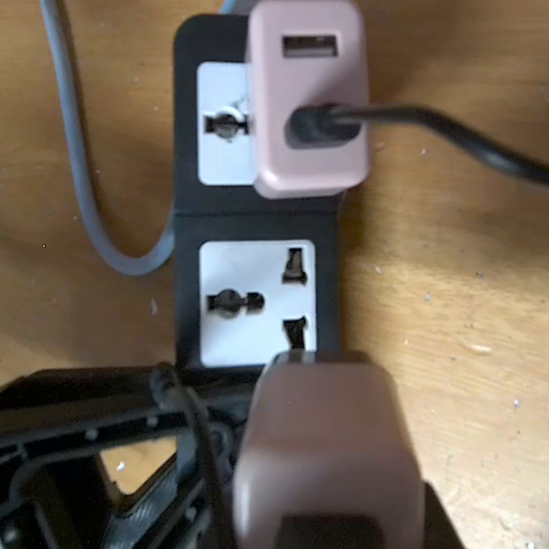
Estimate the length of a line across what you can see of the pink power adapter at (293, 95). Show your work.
Real size ≈ 2.6 cm
Edge pixels: (249, 98), (367, 92)
Size in pixels = √((367 − 249)² + (98 − 92)²) = 118 px
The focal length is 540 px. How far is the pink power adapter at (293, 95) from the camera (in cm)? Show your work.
Depth = focal length × real size / size in pixels = 540 × 2.6 / 118 = 11.9 cm
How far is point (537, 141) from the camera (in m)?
0.158
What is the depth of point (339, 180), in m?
0.119
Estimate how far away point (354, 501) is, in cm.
7.1
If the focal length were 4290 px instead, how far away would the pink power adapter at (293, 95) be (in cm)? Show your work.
Depth = focal length × real size / size in pixels = 4290 × 2.6 / 118 = 94.5 cm
